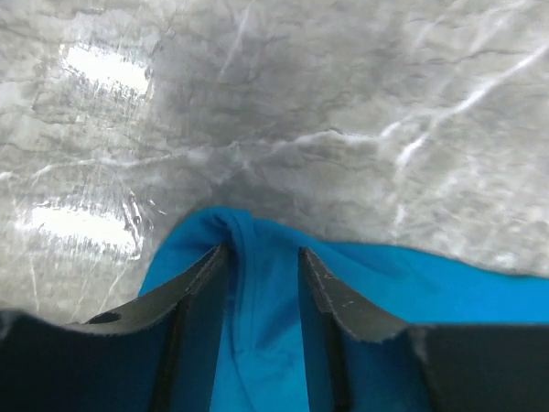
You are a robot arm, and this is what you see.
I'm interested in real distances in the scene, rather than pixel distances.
[request] how far apart the spot at pixel (166, 127) and the spot at pixel (343, 311)
[reply] about 4.1 inches
[request] Distance of the spot at pixel (343, 311) from the lens?
[reply] about 3.2 inches
[request] Between the spot at pixel (349, 406) and the spot at pixel (86, 110), which is at greater depth?
[reply] the spot at pixel (86, 110)
